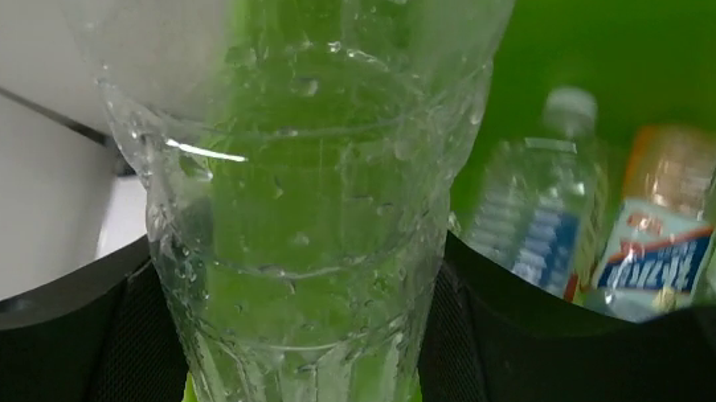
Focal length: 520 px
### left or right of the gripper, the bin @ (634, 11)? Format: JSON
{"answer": "right"}

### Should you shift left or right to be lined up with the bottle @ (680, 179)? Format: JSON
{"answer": "right"}

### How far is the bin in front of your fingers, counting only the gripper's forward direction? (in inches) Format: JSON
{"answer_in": 7.7}

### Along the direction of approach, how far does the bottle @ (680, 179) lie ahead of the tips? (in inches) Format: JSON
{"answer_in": 5.7}

